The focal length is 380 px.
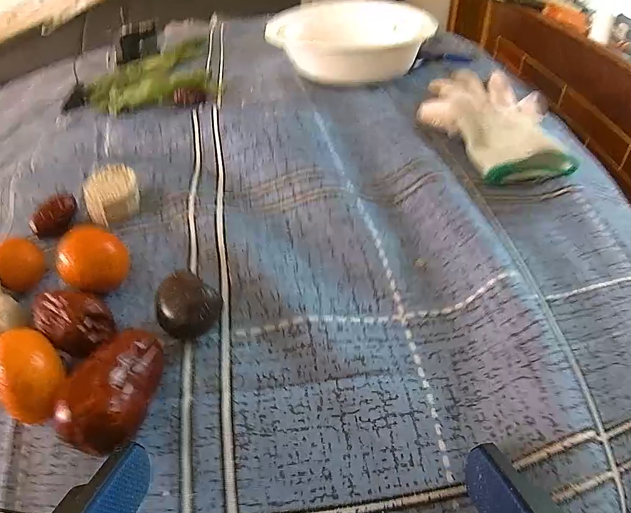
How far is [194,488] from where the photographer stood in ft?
0.32

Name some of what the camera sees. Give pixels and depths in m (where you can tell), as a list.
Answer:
- white glove (494,122): 0.229 m
- dark round fruit (187,304): 0.131 m
- white bowl (351,44)
- big dark red fruit (111,390): 0.101 m

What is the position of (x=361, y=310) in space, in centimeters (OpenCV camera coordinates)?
(1.8, 2.1, 14.7)

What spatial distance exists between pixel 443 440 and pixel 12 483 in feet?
0.53

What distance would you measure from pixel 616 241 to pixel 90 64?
2.256ft

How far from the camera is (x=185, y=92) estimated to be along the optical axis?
0.29m

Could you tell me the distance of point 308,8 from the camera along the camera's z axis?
33.9 cm

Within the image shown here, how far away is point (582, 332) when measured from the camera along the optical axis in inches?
5.39

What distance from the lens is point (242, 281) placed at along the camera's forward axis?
0.515ft

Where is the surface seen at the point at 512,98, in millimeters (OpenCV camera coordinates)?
(160, -139, 271)

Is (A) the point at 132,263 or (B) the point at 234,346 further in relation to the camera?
(A) the point at 132,263

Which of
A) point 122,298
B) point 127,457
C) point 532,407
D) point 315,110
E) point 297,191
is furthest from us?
point 315,110

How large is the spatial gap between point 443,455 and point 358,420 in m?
0.03

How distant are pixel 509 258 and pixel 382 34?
29.7cm

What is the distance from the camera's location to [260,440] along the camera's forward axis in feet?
0.36

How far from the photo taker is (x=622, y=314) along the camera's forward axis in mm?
141

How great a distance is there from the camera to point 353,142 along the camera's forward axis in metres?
0.23

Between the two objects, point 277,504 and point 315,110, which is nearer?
point 277,504
